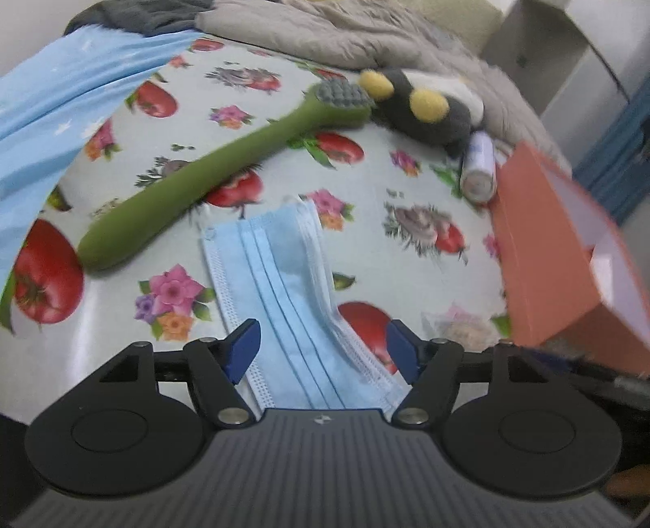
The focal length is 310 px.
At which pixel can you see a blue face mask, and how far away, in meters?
(284, 280), 0.233 meters

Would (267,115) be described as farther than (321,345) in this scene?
Yes

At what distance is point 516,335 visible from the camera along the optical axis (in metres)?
0.28

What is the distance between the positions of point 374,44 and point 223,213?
55.0cm

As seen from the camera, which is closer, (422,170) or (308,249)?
(308,249)

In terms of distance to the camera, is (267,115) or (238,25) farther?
(238,25)

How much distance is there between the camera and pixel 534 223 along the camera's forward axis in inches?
12.49

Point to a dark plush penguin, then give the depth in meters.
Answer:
(423, 110), 0.381 meters

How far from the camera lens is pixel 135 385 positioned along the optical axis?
0.06 m

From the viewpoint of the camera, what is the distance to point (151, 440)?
0.147 feet

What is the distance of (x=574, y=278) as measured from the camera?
22.2 cm

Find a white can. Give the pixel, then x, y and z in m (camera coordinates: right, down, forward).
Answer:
[479, 167], at (0.235, -0.134, 0.404)

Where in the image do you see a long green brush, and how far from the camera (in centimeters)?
(211, 175), 25.1 centimeters

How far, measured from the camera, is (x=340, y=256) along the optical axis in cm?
27.2

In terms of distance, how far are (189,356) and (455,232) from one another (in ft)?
1.16

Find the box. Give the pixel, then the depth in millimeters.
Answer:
(544,252), 282 millimeters

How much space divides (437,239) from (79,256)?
1.157 ft

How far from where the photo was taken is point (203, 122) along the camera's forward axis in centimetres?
32.3

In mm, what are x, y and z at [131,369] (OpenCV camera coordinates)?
(-60, 35, 76)

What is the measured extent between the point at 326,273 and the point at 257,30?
23.37 inches

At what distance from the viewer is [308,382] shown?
193 millimetres

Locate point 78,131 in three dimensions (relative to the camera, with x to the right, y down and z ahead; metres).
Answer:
(-0.290, -0.146, 0.247)
